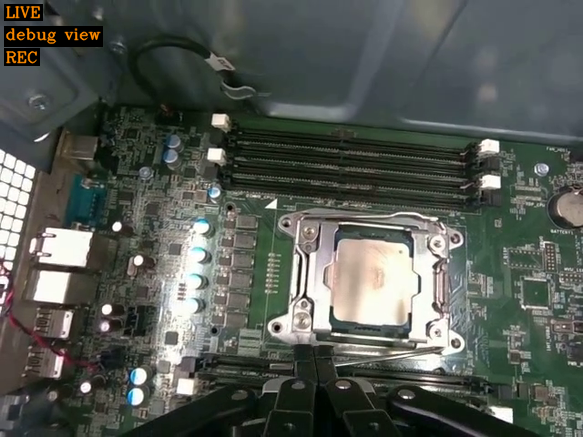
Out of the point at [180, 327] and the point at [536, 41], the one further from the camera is the point at [180, 327].
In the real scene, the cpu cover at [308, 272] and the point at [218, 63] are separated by 11.3 centimeters, point to point.
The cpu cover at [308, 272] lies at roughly 18.9 centimeters from the camera.
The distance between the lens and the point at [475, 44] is 14.4 centimeters.
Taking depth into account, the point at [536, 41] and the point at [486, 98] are 4.1 centimeters apart.
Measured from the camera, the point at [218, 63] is 17.2 centimeters away.
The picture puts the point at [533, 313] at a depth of 19.3 centimeters.
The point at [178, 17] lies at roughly 14.7 centimeters from the camera.
